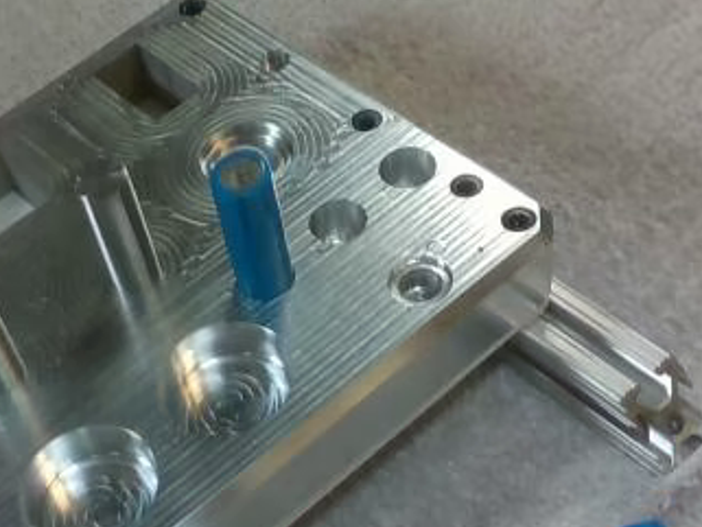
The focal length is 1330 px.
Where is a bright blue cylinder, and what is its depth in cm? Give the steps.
Pixel: (241, 176)
Edge pixels: (224, 231), (281, 217)
Apparent span = √((281 − 224)² + (231 − 217)²) = 59 px
Physical span ≈ 1.7 cm
Distance from the camera = focal length × physical span / apparent span = 1330 × 1.7 / 59 = 38.3 cm
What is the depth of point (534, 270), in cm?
41.5
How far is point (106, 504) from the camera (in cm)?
38.1
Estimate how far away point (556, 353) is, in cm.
42.2
